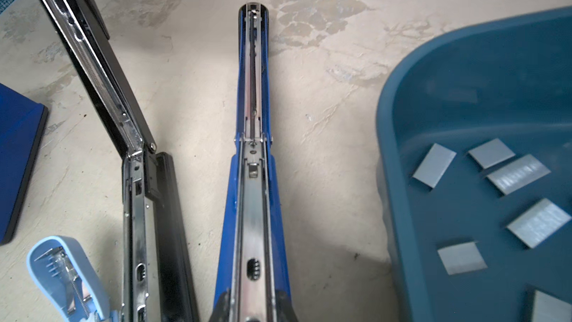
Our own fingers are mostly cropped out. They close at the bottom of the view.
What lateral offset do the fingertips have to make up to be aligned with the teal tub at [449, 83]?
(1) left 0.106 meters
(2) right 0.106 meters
2

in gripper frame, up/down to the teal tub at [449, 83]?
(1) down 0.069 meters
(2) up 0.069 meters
2

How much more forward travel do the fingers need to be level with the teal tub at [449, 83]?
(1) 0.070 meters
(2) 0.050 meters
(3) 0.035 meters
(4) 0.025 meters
1

